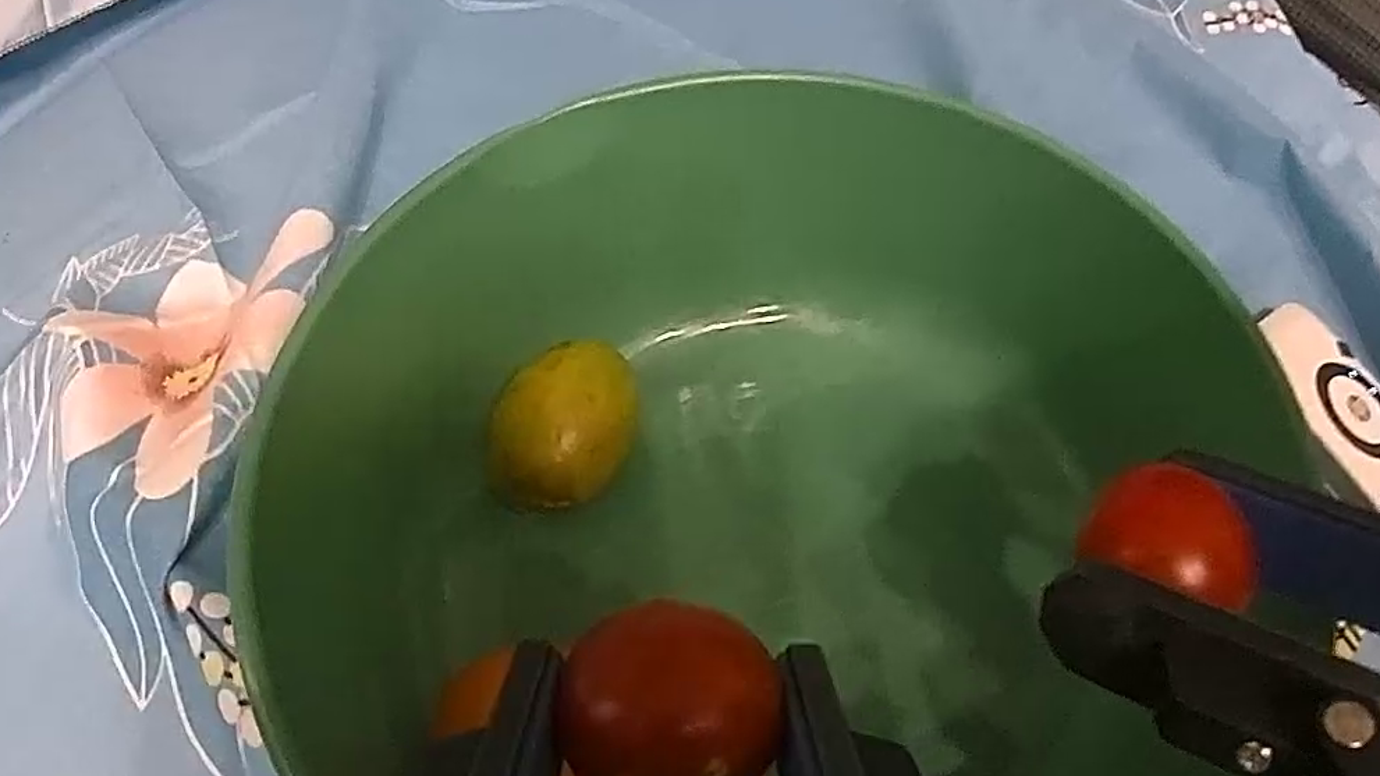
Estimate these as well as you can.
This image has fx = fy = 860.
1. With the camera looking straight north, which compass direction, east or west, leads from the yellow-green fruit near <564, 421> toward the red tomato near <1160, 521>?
East
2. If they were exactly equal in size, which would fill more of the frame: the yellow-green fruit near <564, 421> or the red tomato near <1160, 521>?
The red tomato
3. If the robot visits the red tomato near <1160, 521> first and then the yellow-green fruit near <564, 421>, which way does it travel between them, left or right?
Left
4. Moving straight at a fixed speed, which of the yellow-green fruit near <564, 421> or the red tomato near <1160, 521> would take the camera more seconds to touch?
The yellow-green fruit
